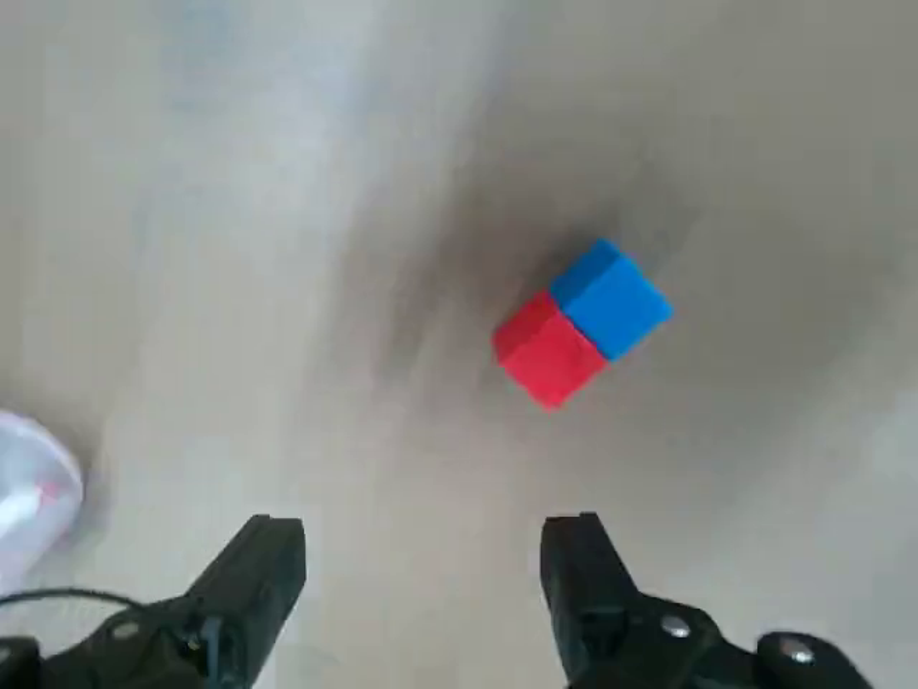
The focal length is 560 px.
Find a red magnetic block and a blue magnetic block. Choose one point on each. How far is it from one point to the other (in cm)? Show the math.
Red magnetic block: pixel (548, 349), depth ≈ 23.7 cm
Blue magnetic block: pixel (613, 300), depth ≈ 23.0 cm
Gap in the image plane ≈ 3.3 cm
Depth gap = 23.7 − 23.0 = 0.7 cm
Total distance = √(gap in the image plane² + depth gap²) = √(3.3² + 0.7²) = 3.4 cm
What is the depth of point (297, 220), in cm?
24.6
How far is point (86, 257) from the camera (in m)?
0.249
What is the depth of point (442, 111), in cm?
23.1
